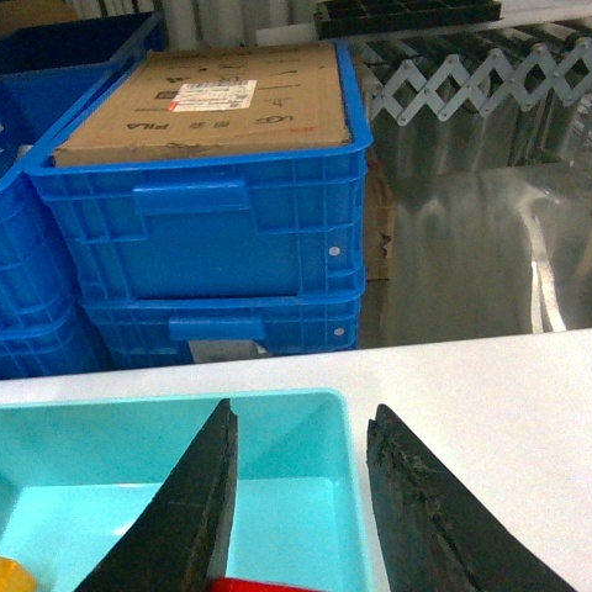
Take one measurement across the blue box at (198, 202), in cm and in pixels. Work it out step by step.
Real size ≈ 29.7 cm
Edges: (64, 233), (365, 164)
Size in pixels = √((365 - 64)² + (233 - 164)²) = 309 px
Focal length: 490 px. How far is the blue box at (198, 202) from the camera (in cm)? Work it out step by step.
Distance from the camera = focal length · real size / size in pixels = 490 · 29.7 / 309 = 47.1 cm
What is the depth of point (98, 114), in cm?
56.9
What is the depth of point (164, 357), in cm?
58.4
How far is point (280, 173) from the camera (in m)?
0.431
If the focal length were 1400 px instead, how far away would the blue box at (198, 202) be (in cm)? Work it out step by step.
Distance from the camera = focal length · real size / size in pixels = 1400 · 29.7 / 309 = 134.6 cm
